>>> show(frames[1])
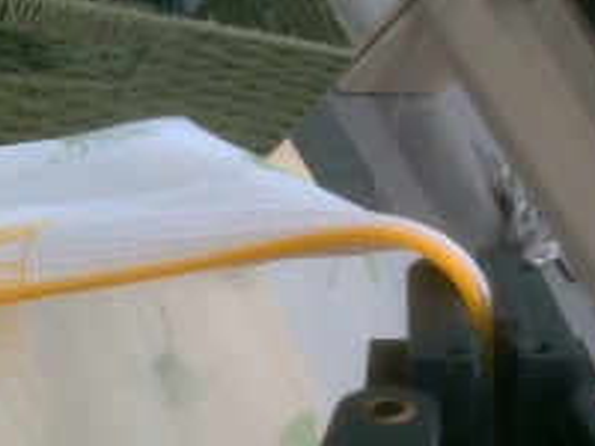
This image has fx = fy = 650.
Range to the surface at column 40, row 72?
0.320 meters or so.
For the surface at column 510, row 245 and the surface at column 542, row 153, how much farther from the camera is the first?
0.492 meters farther.
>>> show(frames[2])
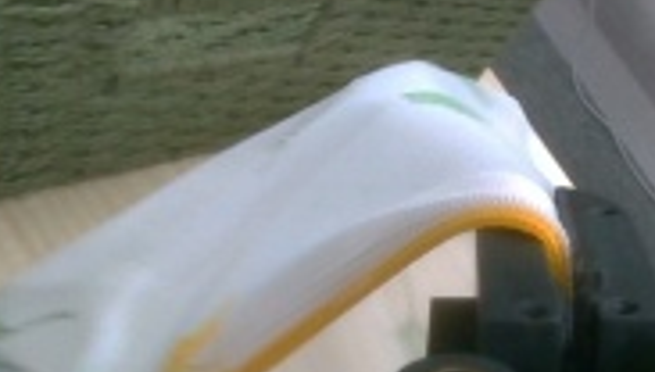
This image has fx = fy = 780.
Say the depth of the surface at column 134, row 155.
Roughly 0.351 meters.
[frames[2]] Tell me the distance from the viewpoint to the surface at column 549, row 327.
Estimated at 0.075 meters.
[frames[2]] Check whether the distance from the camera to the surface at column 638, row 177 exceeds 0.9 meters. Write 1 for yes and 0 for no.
1
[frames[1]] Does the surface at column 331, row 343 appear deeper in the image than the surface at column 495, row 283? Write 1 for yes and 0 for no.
1
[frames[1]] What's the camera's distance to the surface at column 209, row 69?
It's about 0.371 meters away.
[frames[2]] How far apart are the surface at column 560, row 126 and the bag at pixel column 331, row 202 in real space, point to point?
They're about 1.555 meters apart.
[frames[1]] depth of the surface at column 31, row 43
Roughly 0.318 meters from the viewpoint.
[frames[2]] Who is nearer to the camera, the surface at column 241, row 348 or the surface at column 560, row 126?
Looks like the surface at column 241, row 348.
